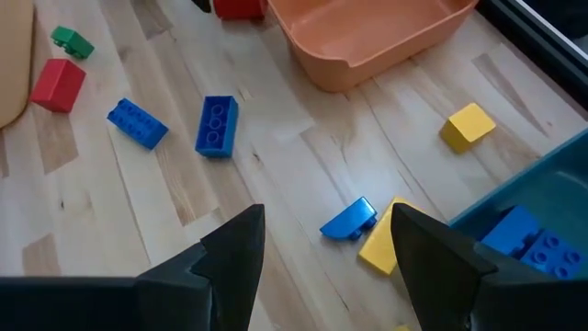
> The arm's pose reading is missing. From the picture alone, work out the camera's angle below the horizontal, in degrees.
69
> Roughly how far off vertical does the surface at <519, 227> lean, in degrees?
89
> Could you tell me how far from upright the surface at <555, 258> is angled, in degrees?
84
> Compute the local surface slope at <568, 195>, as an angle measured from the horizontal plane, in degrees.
3
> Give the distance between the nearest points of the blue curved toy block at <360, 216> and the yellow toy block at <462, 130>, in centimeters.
10.1
